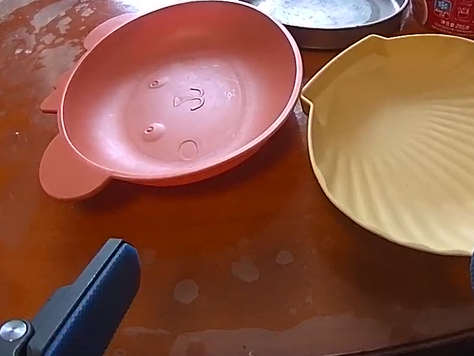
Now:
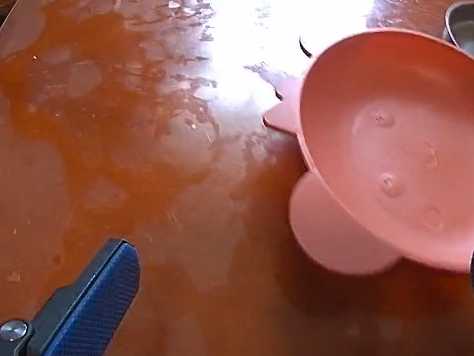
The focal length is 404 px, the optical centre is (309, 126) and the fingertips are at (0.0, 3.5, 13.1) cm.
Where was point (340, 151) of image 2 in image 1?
[113, 122]
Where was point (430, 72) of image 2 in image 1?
[191, 29]
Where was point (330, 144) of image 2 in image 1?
[103, 119]
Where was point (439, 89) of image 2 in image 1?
[203, 40]
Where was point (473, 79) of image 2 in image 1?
[231, 20]
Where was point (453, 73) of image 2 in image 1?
[212, 22]
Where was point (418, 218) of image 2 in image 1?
[176, 154]
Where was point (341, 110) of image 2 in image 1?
[117, 88]
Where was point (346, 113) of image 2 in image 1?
[123, 89]
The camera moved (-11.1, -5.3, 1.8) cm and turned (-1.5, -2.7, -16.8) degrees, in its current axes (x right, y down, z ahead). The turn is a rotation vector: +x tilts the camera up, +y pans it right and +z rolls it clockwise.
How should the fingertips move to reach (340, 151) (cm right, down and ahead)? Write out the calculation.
Same point in image 1: (113, 122)
Lens distortion: too large to triangulate
Depth ≈ 19.4 cm
Right of the camera = (x - centre x) × depth / focal length = (340 - 309) × 19.4 / 404 = 1.5 cm
Down from the camera = (y - centre y) × depth / focal length = (151 - 126) × 19.4 / 404 = 1.2 cm
From the fingertips = (right, down, depth) - fingertips = (1.5, 1.2, 19.4) - (0.0, 3.5, 13.1) = (1.5, -2.3, 6.3) cm
Between the fingers? no
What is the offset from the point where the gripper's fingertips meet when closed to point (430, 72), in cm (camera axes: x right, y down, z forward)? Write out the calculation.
Same point in image 1: (191, 29)
Lens distortion: small
With the camera's turn undone = (191, 29) rotated by (1.5, 2.7, 16.8) degrees = (245, -8)
Parallax in x = 245 - 430 = -185 px
Pixels from centre = 245 - 309 = -64 px
Depth = (focal length × move right - pixels from centre × move ahead) / parallax = (404 × (-11.1) - (-64) × 1.8) / (-185) = (-4484.4 - (-115.2)) / (-185) = -4369.2 / (-185) = 23.6 cm
Right of the camera ≈ 7.3 cm
Down from the camera ≈ -3.3 cm
From the fingertips = (right, down, depth) - fingertips = (7.3, -3.3, 23.6) - (0.0, 3.5, 13.1) = (7.3, -6.8, 10.5) cm
Between the fingers? no
